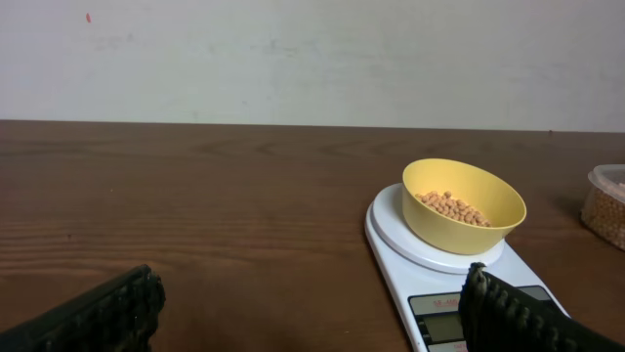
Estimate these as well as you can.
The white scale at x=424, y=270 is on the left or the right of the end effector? right
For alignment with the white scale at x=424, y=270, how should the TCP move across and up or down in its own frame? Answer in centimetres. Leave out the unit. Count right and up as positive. [10.1, -13.5]
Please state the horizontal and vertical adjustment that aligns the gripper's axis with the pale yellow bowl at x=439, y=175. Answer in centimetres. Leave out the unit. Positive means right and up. [14.3, -8.7]
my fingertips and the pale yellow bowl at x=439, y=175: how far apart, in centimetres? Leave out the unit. 30.6
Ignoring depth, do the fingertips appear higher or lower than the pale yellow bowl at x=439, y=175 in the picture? lower
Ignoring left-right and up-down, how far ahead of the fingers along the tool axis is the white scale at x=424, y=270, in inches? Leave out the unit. 6.1
